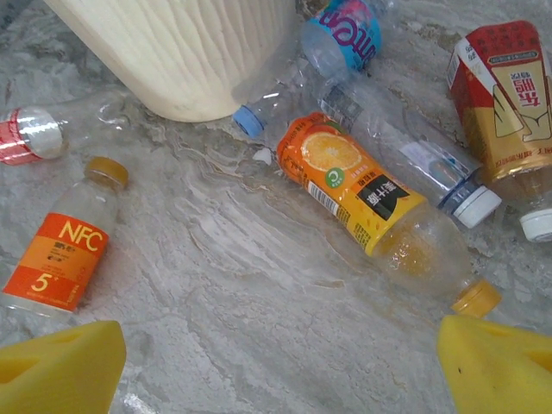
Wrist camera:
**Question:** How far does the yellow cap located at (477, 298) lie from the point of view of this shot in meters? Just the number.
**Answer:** 0.223

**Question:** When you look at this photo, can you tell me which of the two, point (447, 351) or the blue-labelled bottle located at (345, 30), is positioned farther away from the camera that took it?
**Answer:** blue-labelled bottle located at (345, 30)

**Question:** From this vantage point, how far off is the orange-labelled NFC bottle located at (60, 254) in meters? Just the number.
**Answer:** 0.291

